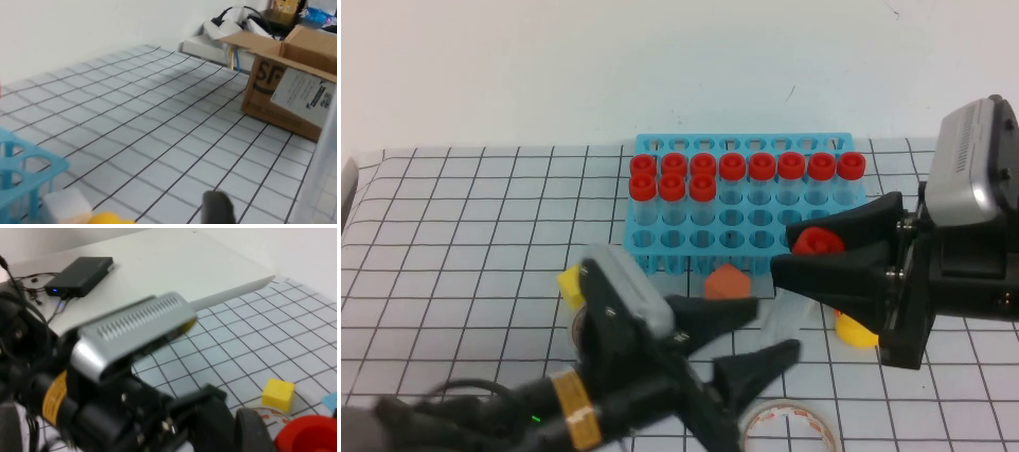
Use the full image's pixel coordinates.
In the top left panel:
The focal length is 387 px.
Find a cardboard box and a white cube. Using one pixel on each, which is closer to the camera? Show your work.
Cardboard box: at (293, 77), depth ≈ 58.0 cm
White cube: at (66, 212), depth ≈ 31.6 cm
Compare the depths: 31.6 < 58.0
Closer to the camera: white cube
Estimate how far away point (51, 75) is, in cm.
65.2
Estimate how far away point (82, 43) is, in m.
0.723
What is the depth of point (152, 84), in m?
0.706
